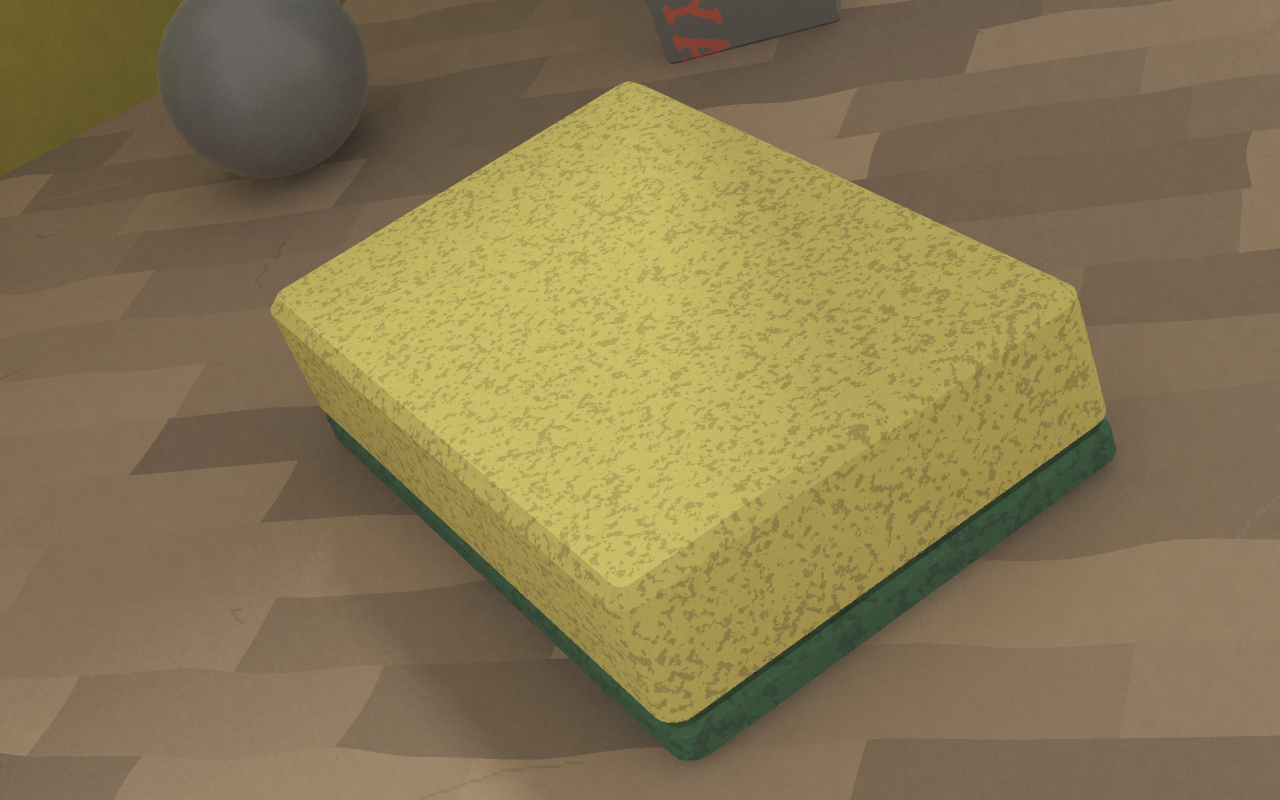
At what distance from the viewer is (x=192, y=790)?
11.44 inches

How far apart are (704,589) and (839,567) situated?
2.0cm

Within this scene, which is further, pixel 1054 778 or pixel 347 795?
pixel 347 795

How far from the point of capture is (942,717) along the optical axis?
0.838 ft

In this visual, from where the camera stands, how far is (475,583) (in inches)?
12.08

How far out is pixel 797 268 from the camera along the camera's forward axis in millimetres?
290

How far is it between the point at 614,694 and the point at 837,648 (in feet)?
0.099

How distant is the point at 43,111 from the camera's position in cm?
48.7

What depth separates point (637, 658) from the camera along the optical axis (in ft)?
0.828

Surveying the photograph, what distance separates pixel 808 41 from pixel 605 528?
0.178 meters

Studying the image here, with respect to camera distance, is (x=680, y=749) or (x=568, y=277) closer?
(x=680, y=749)

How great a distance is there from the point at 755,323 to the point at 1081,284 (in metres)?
0.062

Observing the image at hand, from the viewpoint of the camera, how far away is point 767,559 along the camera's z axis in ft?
0.836

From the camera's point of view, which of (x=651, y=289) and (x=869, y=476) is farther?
(x=651, y=289)

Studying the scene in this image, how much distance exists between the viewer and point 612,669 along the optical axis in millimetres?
266

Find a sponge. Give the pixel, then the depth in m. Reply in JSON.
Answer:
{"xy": [698, 400], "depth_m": 0.273}

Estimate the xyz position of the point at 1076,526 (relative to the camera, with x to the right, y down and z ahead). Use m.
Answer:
(0.057, 0.017, 0.274)

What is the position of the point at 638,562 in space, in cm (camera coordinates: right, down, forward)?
(0.0, 2.0, 25.0)
